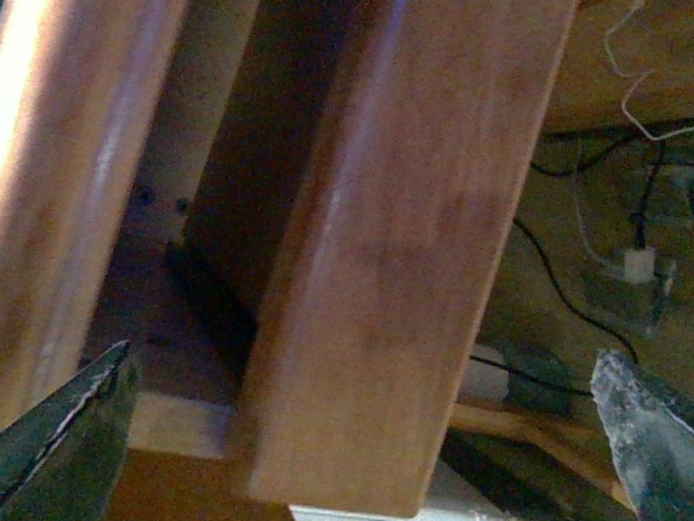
Input: Quick one: depth of the spot at (624, 186)? Reply in plain English.
Output: I'd say 95.3 cm.
Input: Quick one: depth of the spot at (26, 0)? Reply in plain English.
Output: I'd say 8.9 cm.
Input: Quick one: depth of the spot at (384, 211)? Reply in plain English.
Output: I'd say 12.8 cm.
Input: Quick one: depth of the spot at (57, 395)? Reply in plain English.
Output: I'd say 8.1 cm.
